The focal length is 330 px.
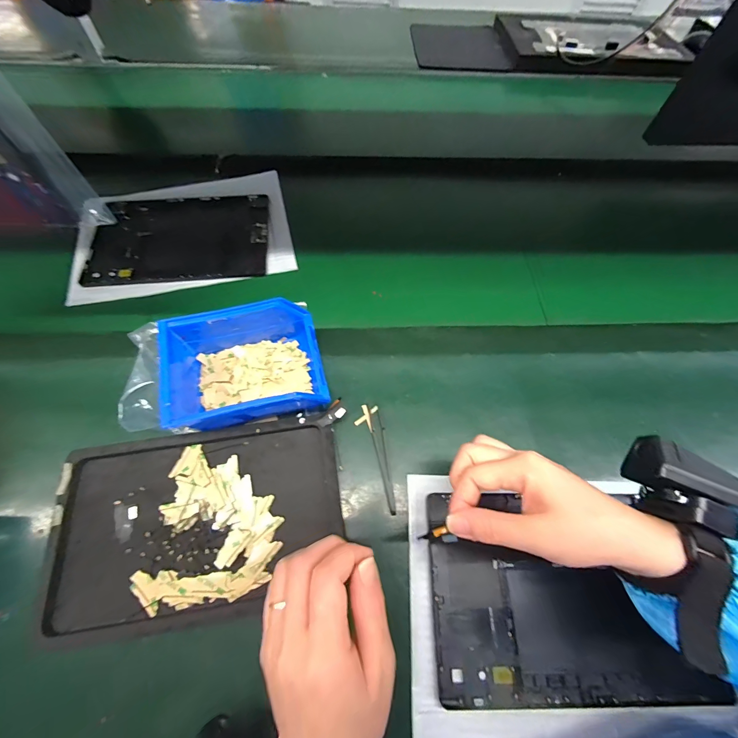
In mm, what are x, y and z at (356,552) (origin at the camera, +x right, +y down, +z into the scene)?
(-7, 110, 195)

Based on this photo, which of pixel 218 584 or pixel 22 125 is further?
pixel 218 584

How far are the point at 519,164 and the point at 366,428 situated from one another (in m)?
0.51

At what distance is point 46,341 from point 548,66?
107.5 cm

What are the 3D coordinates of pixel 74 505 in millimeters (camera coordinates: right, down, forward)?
(-274, 127, 304)

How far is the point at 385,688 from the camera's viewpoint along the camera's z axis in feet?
0.58

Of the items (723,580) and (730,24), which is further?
(730,24)

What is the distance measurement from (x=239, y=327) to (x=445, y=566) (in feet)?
1.01

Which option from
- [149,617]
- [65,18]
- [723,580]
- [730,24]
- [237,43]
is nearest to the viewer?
[723,580]

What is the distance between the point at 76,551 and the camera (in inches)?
11.54

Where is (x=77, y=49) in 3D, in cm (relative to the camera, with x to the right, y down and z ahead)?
(-62.2, -68.2, 69.5)

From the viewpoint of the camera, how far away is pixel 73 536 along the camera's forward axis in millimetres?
296

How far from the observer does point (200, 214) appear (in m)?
0.48

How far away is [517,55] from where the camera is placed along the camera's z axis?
0.72 meters

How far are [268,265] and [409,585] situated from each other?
0.41m

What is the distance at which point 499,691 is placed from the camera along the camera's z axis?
0.26 meters

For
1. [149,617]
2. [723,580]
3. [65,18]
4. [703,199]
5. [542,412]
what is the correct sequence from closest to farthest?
[723,580] → [149,617] → [542,412] → [703,199] → [65,18]

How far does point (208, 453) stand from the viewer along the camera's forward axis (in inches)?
12.57

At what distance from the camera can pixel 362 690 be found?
0.17 metres

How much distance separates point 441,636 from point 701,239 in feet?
2.71

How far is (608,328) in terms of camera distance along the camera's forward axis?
400mm

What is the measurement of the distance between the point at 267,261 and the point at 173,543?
1.140 feet
